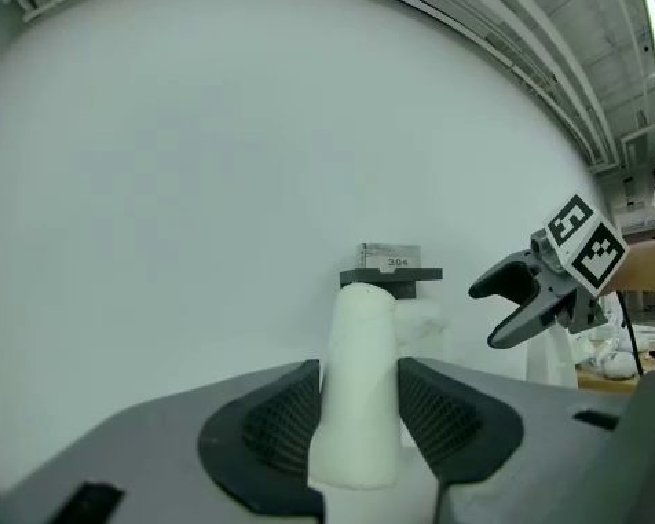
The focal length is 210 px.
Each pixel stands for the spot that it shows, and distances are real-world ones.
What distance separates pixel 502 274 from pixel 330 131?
1.458ft

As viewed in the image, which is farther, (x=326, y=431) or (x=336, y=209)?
(x=336, y=209)

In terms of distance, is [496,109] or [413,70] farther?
[496,109]

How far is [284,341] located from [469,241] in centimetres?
50.8

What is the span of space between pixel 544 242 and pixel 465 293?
1.045 feet

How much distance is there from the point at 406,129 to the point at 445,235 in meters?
0.30

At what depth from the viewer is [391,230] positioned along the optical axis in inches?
16.71

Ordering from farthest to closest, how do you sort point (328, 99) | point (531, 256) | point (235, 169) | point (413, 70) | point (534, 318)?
point (413, 70)
point (328, 99)
point (235, 169)
point (531, 256)
point (534, 318)

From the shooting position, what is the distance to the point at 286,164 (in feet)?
1.29

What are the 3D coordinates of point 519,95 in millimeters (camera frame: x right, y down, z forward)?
(1183, -1086, 753)

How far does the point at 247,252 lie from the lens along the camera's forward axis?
0.36m

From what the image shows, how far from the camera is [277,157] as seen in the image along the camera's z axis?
391 mm

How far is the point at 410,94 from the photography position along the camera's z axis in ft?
1.63

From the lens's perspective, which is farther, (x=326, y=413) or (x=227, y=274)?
(x=227, y=274)

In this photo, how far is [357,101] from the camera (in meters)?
0.45

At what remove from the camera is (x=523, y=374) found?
0.47 m

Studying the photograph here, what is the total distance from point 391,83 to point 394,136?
22.7 cm

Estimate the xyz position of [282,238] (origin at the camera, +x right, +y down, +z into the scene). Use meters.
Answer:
(-0.082, -0.042, 0.377)

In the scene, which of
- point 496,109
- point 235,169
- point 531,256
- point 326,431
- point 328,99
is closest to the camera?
point 326,431

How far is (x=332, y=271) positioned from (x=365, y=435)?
306mm

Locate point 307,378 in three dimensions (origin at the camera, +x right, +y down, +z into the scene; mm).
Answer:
(-11, 59, 98)

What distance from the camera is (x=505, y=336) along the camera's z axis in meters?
0.17

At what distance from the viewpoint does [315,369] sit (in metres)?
0.10
